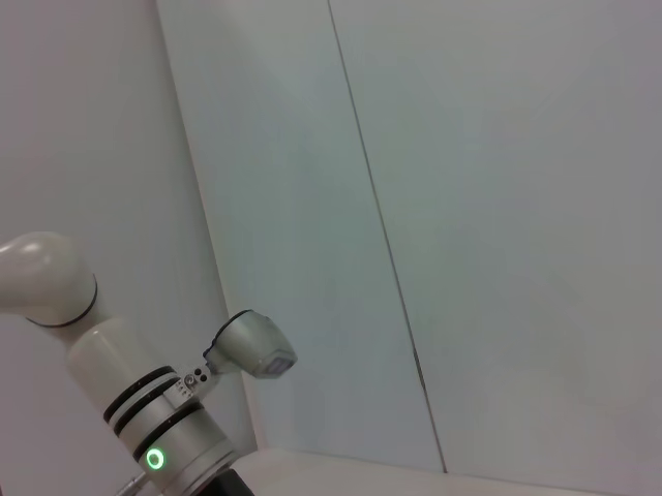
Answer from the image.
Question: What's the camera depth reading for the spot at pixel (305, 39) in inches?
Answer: The spot at pixel (305, 39) sits about 33.2 inches away.

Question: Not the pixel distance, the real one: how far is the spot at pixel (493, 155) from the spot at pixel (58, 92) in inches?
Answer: 26.1 inches or so.

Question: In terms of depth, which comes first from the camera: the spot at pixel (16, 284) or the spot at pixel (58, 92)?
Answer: The spot at pixel (16, 284).

